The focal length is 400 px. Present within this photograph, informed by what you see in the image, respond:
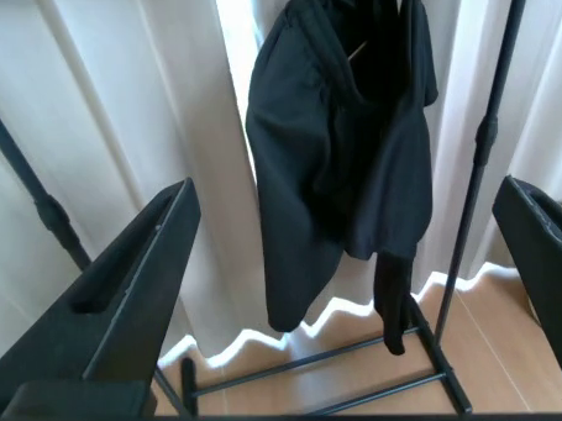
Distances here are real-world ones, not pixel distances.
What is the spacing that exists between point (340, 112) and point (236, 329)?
0.982 m

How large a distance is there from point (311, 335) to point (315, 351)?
0.185 feet

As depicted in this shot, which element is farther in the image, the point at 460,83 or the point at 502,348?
the point at 502,348

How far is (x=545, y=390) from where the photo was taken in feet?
3.584

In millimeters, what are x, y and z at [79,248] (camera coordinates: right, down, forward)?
(-338, 65, 713)

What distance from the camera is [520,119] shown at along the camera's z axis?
2.955 feet

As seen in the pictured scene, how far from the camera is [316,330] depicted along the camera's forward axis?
1336 mm

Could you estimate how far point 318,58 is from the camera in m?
0.451

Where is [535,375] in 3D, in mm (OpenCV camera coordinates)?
(765, 499, 1128)

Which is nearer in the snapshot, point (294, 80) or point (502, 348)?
point (294, 80)

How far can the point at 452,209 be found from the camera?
43.06 inches

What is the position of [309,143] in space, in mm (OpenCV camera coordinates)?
(36, -83, 495)

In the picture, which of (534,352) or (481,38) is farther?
(534,352)

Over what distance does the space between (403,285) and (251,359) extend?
29.26 inches

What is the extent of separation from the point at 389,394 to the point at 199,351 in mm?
628

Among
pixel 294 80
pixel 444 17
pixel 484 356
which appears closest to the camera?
pixel 294 80

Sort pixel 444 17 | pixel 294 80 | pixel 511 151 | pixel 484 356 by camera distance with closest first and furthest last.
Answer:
pixel 294 80 < pixel 444 17 < pixel 511 151 < pixel 484 356

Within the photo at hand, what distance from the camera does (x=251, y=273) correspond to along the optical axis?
3.587ft

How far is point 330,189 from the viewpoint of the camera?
1.826 ft

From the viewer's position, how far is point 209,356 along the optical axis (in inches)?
52.82

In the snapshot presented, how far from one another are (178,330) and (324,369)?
0.472 metres

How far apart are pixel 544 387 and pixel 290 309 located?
930 millimetres

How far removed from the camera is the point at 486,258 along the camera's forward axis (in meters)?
1.345
